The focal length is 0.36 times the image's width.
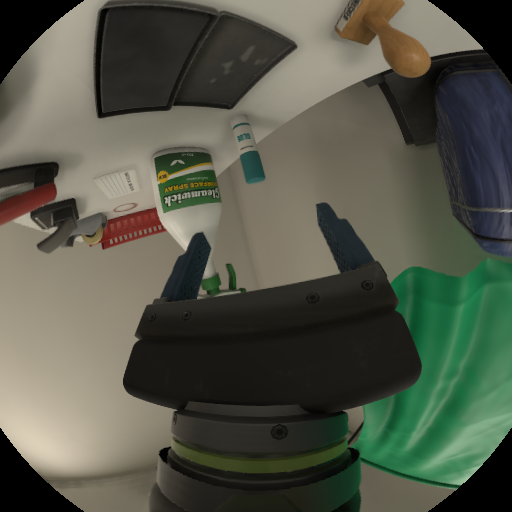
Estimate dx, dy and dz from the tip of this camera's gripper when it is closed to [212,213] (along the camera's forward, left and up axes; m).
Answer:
(0.116, 0.069, 0.040)

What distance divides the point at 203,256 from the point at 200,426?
12.6 cm

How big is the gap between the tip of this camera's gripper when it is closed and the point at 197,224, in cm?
13.6

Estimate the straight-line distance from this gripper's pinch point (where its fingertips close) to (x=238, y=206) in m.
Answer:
1.100

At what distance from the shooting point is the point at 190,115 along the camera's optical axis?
16.4 centimetres

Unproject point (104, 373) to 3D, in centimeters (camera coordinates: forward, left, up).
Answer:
(66.0, 87.3, -67.7)

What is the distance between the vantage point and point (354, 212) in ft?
2.013

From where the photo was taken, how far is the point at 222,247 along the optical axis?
1136 millimetres

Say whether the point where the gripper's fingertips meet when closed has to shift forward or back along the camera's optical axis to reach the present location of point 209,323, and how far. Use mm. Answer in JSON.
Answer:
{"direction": "back", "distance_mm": 87}

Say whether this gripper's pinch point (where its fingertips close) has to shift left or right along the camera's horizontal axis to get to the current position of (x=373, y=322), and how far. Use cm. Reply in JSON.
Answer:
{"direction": "right", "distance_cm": 3.3}

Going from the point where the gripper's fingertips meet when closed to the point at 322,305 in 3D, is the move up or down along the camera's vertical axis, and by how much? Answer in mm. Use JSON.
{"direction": "down", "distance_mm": 41}

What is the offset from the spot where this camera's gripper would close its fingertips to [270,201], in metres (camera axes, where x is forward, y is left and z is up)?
(0.806, -0.074, 0.266)

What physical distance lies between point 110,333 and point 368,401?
44.68 inches

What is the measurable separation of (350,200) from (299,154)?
0.308m

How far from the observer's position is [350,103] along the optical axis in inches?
17.70

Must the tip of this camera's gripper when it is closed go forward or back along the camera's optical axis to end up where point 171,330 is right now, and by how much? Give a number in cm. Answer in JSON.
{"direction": "back", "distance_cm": 8.6}

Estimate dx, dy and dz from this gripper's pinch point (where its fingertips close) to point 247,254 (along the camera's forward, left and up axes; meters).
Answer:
(1.089, 0.060, -0.014)

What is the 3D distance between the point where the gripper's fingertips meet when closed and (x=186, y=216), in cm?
13.7

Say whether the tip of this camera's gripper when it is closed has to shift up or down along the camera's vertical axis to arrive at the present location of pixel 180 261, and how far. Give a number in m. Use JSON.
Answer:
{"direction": "down", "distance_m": 0.028}

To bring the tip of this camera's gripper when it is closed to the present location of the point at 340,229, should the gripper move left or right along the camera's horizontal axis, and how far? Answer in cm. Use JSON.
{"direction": "right", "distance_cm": 4.8}
